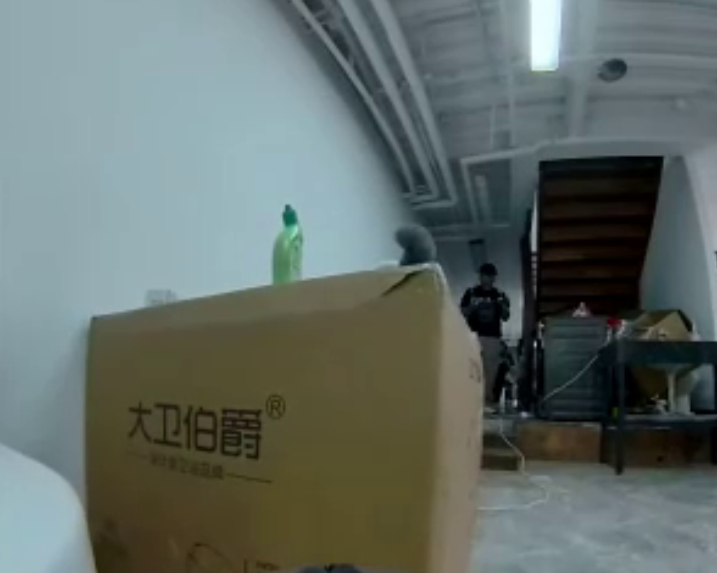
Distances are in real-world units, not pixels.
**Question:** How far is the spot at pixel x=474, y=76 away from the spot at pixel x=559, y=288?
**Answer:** ~264 centimeters

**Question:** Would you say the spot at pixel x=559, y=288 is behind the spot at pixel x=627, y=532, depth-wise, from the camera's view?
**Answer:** yes

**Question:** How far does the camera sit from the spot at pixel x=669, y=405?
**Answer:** ~214 centimeters

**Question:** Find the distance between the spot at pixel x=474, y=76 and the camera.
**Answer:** ~272 centimeters

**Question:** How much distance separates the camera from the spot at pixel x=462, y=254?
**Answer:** ~478 centimeters

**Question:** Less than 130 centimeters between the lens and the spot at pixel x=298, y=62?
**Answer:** no

